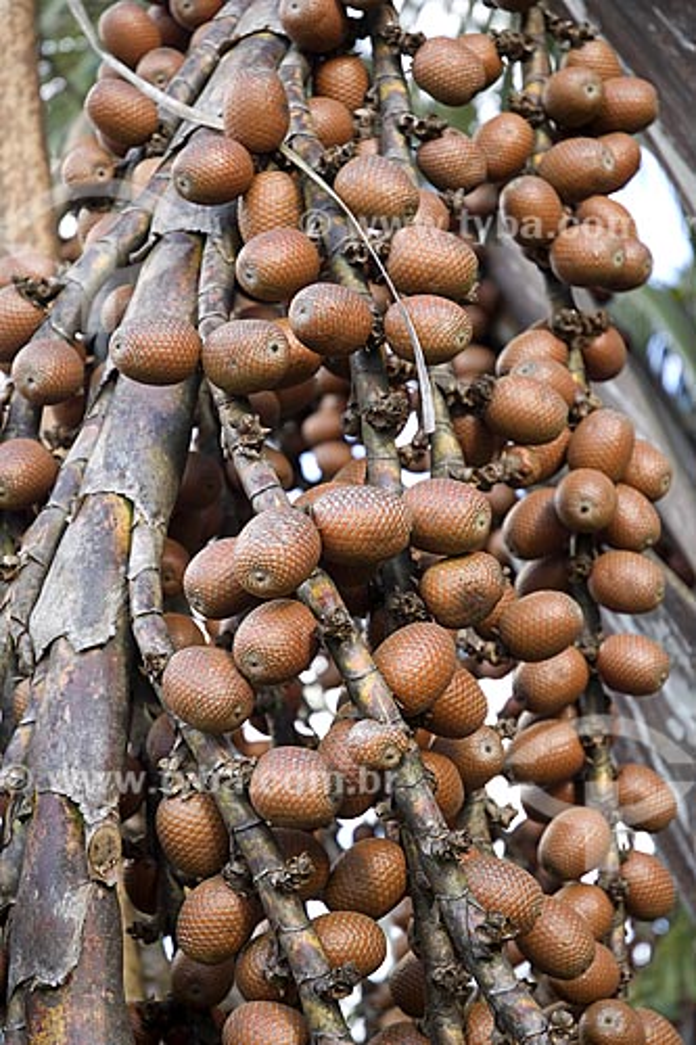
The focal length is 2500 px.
How far from the point at (605,82) is the brown scaly fruit at (360,525)? (in centimeters) Roughly is fine. Answer: 54
Along the viewing direction, how far away is the brown scaly fruit at (360,525)? (in centimeters) Roughly is fine. Answer: 129
Does the point at (341,233) lie beyond 70 cm of the camera? Reply YES or NO. Answer: YES
Give me the range from the camera to the point at (605,82). (in centimeters) Roughly is fine. Answer: 171
Determine whether the point at (247,159) is positioned at a distance of less than 400 cm from the camera. Reply YES or NO. Answer: YES
In this picture, how far from the camera is the point at (450,780)? (in centimeters) Roughly is fine. Answer: 134
